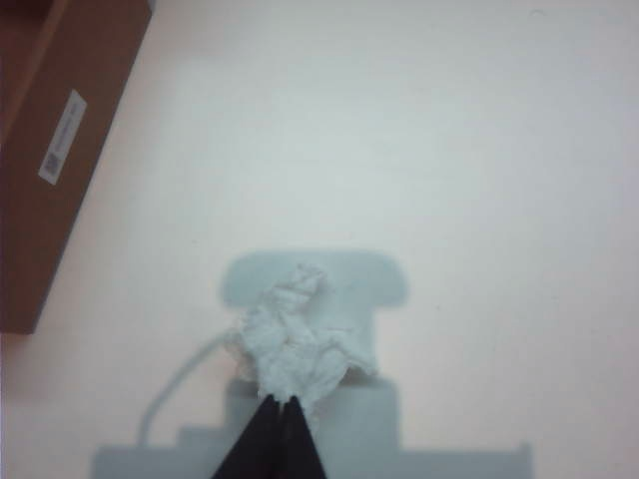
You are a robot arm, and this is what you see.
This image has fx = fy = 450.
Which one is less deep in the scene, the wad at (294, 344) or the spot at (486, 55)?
The wad at (294, 344) is nearer.
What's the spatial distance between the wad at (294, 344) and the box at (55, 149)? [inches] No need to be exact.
5 inches or so.
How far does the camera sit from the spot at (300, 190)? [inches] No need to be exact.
Estimated at 9 inches.
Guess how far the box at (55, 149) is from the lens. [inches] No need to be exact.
I'd say 8 inches.
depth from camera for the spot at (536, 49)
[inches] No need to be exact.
10 inches or so.
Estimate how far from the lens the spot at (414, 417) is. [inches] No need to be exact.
Estimated at 8 inches.
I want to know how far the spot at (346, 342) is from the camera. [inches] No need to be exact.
It's 8 inches away.
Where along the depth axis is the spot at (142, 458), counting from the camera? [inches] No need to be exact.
8 inches from the camera.
